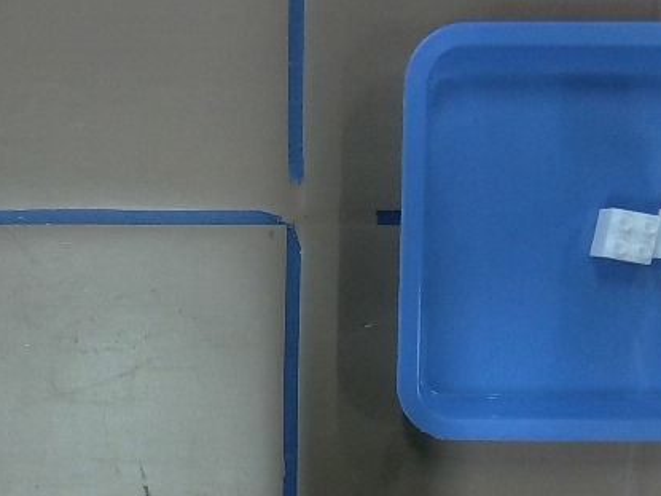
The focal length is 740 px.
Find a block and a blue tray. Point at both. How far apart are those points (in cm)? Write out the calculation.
Block: at (626, 233), depth ~ 48.0 cm
Blue tray: at (540, 125), depth ~ 49.3 cm
Offset in the image plane ~ 8.9 cm
Depth offset = 49.3 - 48.0 = 1.3 cm
Total distance = sqrt(offset in the image plane**2 + depth offset**2) = sqrt(8.9**2 + 1.3**2) = 9.0 cm
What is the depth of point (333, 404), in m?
0.52
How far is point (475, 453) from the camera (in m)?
0.52
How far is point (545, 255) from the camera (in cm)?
50.2
